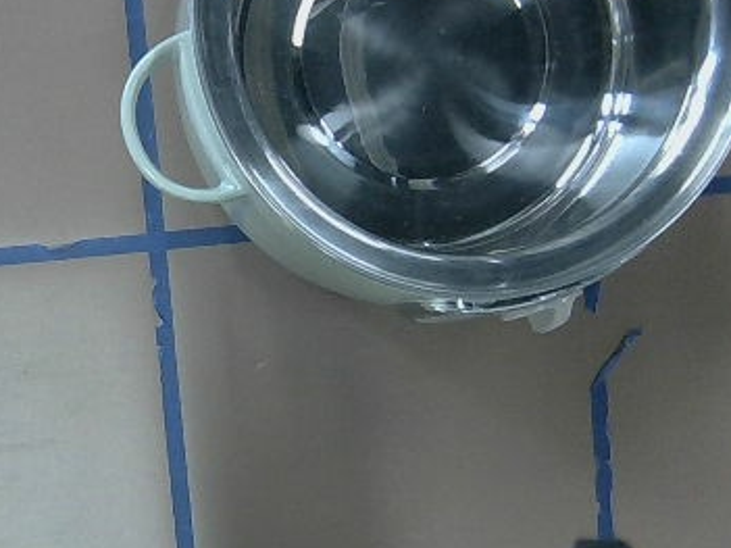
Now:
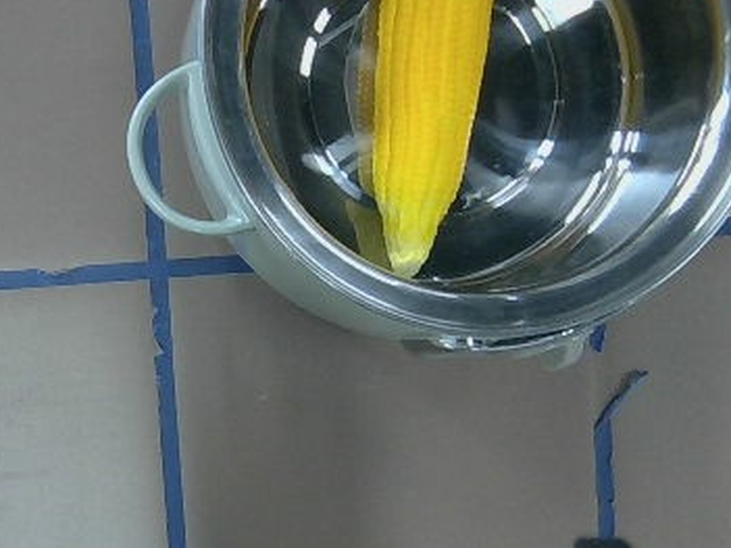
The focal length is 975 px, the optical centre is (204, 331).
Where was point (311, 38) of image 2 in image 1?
[302, 8]
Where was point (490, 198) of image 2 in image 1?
[483, 164]
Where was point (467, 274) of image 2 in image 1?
[460, 238]
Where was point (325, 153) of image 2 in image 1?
[320, 123]
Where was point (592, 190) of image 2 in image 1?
[583, 153]
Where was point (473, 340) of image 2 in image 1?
[463, 303]
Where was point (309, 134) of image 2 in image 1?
[302, 103]
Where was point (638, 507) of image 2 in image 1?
[634, 464]
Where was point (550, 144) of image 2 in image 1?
[542, 108]
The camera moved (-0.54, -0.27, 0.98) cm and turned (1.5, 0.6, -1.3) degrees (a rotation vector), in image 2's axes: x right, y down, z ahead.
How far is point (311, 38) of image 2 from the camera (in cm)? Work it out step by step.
Same point in image 1: (302, 8)
Lens distortion: small
With the camera's turn undone = (302, 8) rotated by (-1.5, -0.6, 1.3) degrees = (298, 39)
Parallax in x = 298 − 311 = -13 px
Pixels from centre = 298 − 204 = 94 px
Depth = (focal length × move right − pixels from centre × move ahead) / parallax = (975 × (-0.54) − 94 × 0.98) / (-13) = (-526.5 − 92.12) / (-13) = -618.62 / (-13) = 47.6 cm
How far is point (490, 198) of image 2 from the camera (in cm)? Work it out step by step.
Same point in image 1: (483, 164)
Lens distortion: small
With the camera's turn undone = (483, 164) rotated by (-1.5, -0.6, 1.3) degrees = (474, 197)
Parallax in x = 474 − 490 = -16 px
Pixels from centre = 474 − 204 = 270 px
Depth = (focal length × move right − pixels from centre × move ahead) / parallax = (975 × (-0.54) − 270 × 0.98) / (-16) = (-526.5 − 264.6) / (-16) = -791.1 / (-16) = 49.4 cm
